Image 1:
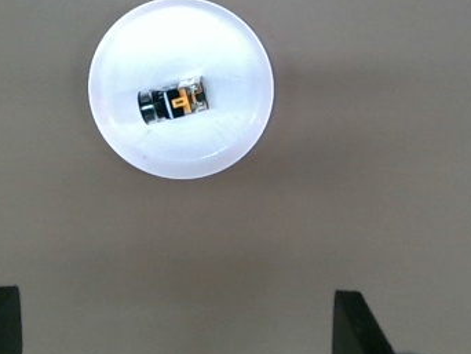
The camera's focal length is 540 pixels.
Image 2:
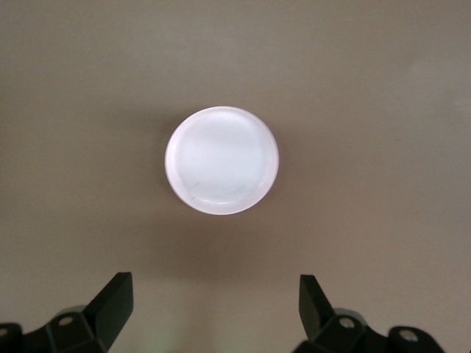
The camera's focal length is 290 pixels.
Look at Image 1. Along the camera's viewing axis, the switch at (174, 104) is 52 cm out.
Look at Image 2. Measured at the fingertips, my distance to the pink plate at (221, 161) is 33 cm.
